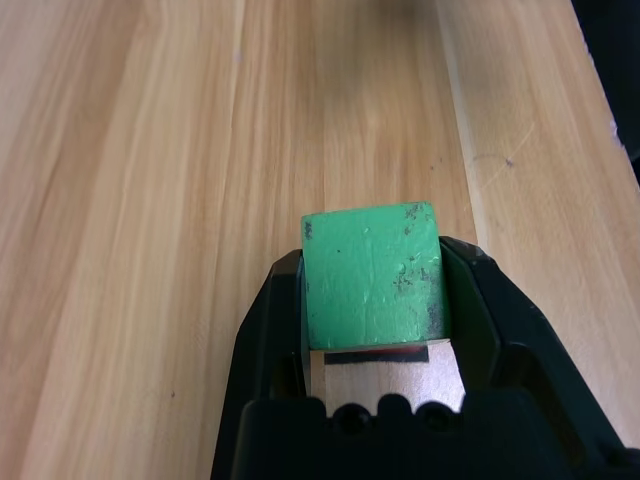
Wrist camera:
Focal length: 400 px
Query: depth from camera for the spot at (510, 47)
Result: About 25 cm from the camera.
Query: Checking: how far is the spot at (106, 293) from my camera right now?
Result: 21 cm from the camera.
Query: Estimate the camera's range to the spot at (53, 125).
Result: About 25 cm.
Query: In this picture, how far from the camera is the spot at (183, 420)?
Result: It's roughly 18 cm from the lens.
